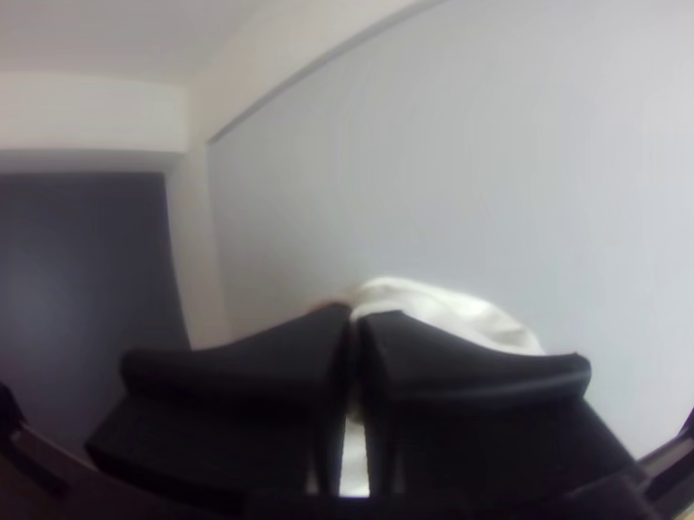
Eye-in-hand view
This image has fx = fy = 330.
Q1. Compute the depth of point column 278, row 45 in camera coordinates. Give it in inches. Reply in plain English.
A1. Along the camera's viewing axis, point column 278, row 45 is 36.9in out.

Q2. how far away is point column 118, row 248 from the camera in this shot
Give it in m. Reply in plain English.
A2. From the lens, point column 118, row 248 is about 1.450m away.

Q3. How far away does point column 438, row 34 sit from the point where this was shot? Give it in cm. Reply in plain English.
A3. The camera sees point column 438, row 34 at a depth of 60.6cm.

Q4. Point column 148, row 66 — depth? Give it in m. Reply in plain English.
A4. Point column 148, row 66 appears at a camera distance of 1.155m.

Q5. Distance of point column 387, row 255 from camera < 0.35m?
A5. no

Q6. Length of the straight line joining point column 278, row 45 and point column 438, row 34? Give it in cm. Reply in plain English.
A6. distance from point column 278, row 45 to point column 438, row 34 is roughly 59.8cm

